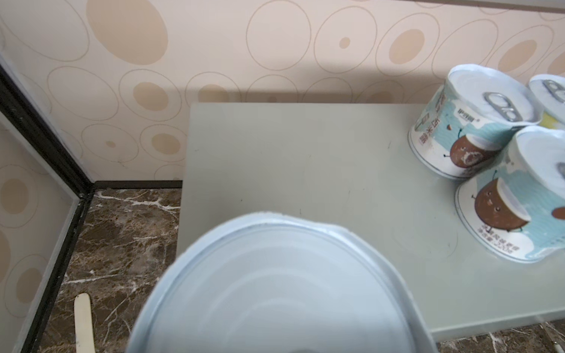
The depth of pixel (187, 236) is 0.169 meters.
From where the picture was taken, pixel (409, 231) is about 0.195 meters away.
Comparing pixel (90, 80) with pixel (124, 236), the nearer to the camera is pixel (90, 80).
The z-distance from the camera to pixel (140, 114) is 0.490 meters.
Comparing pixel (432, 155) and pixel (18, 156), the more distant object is pixel (18, 156).
